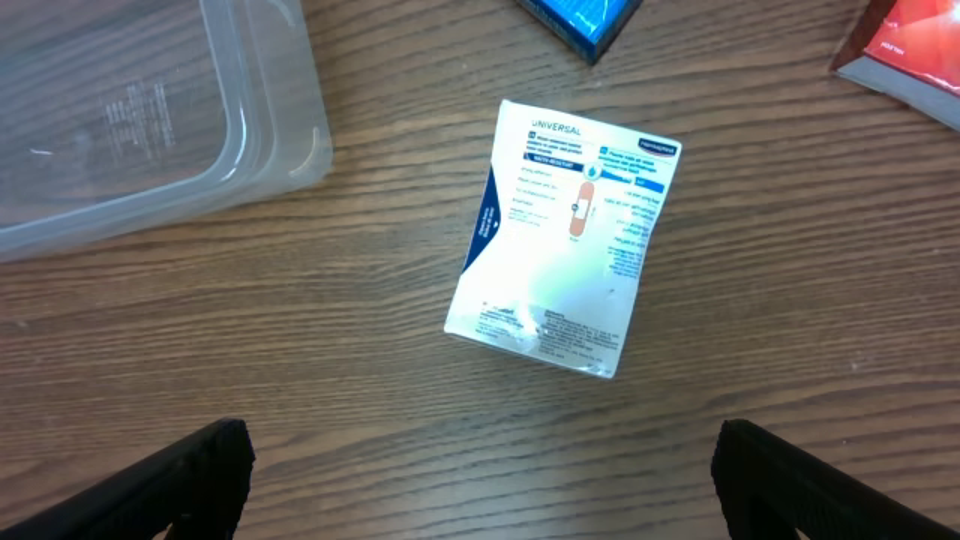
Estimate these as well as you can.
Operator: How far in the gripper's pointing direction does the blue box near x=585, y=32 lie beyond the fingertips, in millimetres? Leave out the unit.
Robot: 165
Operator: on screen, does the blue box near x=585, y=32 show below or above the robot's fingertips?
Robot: above
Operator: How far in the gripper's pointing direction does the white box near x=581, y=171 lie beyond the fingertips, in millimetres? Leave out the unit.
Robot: 136
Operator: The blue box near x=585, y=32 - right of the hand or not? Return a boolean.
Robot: true
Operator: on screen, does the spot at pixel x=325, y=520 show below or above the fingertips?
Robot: below
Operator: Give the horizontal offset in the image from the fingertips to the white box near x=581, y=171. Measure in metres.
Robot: 0.045 to the right
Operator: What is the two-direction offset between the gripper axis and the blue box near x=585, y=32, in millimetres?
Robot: 47 to the right; 77 up
